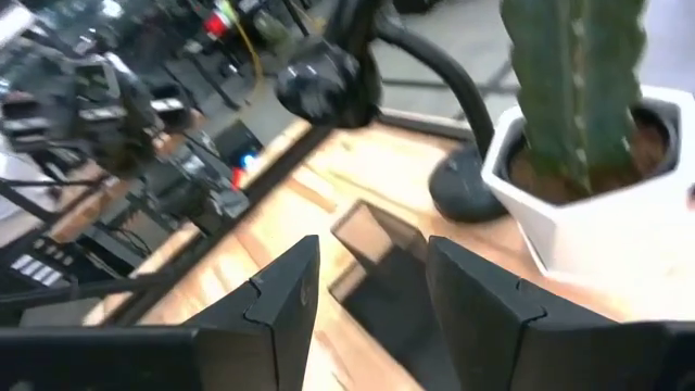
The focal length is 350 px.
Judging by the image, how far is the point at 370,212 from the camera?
0.411 meters

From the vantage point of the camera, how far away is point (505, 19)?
0.692 ft

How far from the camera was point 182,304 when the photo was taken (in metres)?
0.617

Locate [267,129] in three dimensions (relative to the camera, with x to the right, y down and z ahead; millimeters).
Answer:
(-645, -518, 2933)

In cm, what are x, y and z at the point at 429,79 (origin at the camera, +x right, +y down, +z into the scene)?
(56.5, -75.6, 237.5)

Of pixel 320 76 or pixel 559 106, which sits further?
pixel 320 76

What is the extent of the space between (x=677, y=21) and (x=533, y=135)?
6.947ft

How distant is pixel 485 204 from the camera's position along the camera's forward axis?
0.410 meters

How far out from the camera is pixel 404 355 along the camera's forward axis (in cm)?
35.8

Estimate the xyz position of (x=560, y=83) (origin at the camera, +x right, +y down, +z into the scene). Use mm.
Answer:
(133, -67, 216)

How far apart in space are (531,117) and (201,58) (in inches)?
156.13

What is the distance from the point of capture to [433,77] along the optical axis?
2364 millimetres

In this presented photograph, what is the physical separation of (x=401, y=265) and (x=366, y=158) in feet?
0.847

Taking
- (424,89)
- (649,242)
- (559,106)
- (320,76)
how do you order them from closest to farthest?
(559,106), (649,242), (320,76), (424,89)

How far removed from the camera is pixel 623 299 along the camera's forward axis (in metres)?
0.295

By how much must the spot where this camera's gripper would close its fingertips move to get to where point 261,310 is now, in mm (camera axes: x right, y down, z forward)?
(-25, 2, -47)

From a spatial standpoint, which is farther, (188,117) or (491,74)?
(491,74)

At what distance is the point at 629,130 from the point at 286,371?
0.266m

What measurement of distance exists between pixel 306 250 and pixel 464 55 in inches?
101.97

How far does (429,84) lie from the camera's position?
234.1cm

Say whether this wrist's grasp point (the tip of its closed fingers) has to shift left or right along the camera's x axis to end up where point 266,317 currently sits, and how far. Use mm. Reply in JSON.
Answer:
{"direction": "left", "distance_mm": 24}

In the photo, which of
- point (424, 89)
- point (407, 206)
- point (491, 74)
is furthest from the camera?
point (424, 89)

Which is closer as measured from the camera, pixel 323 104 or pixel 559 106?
pixel 559 106

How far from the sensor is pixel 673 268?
29.3 centimetres

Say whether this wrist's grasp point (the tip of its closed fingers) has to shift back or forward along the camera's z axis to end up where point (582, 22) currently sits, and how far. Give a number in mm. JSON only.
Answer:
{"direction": "forward", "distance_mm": 74}

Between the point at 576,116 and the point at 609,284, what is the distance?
17.1 centimetres

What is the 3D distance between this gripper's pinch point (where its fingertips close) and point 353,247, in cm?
31.3
